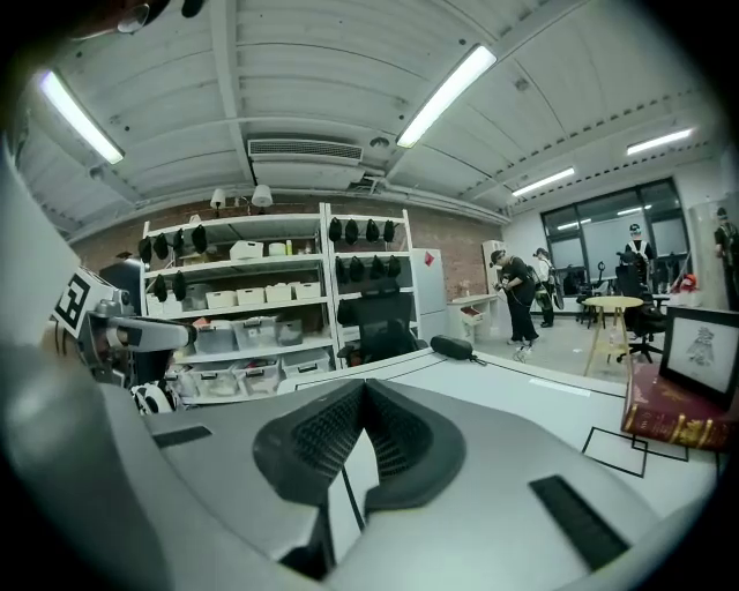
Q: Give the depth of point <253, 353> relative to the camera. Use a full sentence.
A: From where the picture was taken, point <253, 353> is about 1.40m away.
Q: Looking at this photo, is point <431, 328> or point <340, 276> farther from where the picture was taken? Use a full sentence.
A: In terms of distance to the camera, between point <431, 328> and point <340, 276> the larger belongs to point <431, 328>.
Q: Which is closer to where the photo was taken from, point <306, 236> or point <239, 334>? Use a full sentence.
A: Looking at point <306, 236> and point <239, 334>, what sits nearer the lens is point <239, 334>.
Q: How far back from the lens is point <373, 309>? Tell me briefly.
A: Looking through the camera, point <373, 309> is about 1.53m away.
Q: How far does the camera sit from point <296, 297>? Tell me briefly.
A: Point <296, 297> has a depth from the camera of 1.70m.
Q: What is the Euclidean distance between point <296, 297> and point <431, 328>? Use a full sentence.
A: The direct distance between point <296, 297> and point <431, 328> works out to 1.70m.
